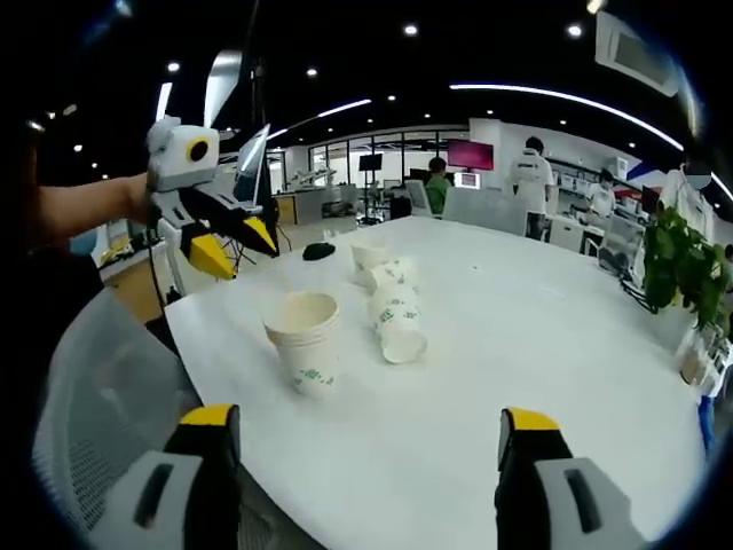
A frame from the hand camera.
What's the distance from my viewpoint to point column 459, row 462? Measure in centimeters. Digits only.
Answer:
16.5
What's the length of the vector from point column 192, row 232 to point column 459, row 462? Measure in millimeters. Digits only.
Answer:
314
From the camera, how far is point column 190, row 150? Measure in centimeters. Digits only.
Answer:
15.7
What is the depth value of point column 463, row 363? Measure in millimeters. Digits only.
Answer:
281
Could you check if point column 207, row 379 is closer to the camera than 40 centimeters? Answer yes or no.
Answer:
Yes.
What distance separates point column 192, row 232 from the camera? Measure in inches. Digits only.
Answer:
6.6
